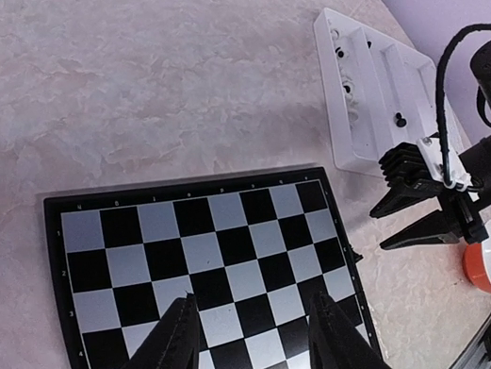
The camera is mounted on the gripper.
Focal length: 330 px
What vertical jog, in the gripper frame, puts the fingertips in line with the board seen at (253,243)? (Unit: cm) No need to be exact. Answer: You'd move 12 cm down.
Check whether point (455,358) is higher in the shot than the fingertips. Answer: No.
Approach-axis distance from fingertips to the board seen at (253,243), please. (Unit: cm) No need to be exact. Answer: Roughly 16 cm ahead of the tips.
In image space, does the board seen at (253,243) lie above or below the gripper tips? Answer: The board seen at (253,243) appears above the gripper tips in the camera image.
